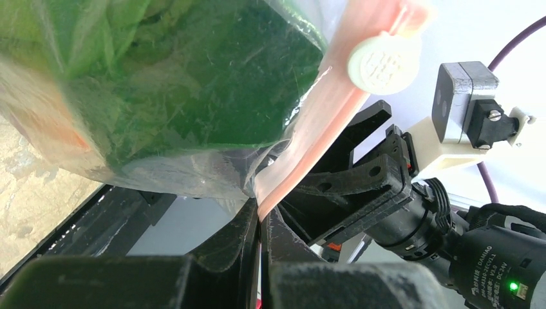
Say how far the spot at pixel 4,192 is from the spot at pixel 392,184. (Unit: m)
0.335 meters

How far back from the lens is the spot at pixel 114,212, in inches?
14.9 inches

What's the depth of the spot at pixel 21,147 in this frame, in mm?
259 millimeters

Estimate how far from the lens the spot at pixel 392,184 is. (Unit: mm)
153 millimeters

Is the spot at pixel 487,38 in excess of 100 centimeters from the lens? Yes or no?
no

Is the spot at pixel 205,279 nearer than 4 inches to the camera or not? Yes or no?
yes

